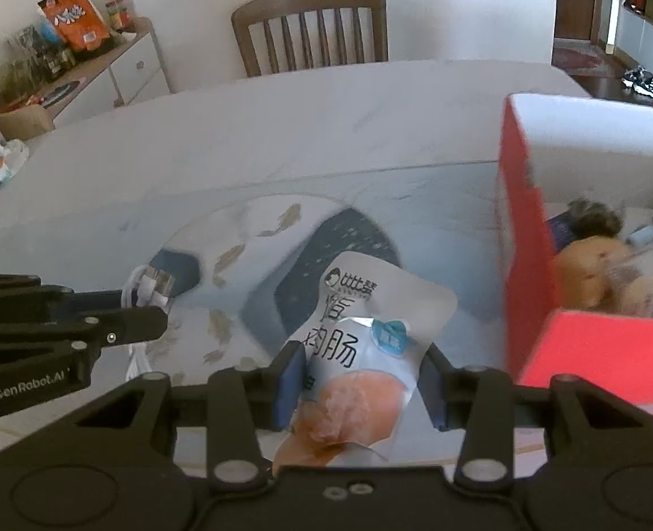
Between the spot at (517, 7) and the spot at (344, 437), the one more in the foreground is the spot at (344, 437).
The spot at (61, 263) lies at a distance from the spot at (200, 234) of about 19 cm.
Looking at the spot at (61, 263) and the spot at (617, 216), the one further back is the spot at (61, 263).
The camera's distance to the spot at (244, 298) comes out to 34 cm.
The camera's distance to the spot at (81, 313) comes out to 19 cm.
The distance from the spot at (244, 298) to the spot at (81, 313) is 16 cm.
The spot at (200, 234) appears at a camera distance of 41 cm.
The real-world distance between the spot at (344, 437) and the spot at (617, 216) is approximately 29 cm.
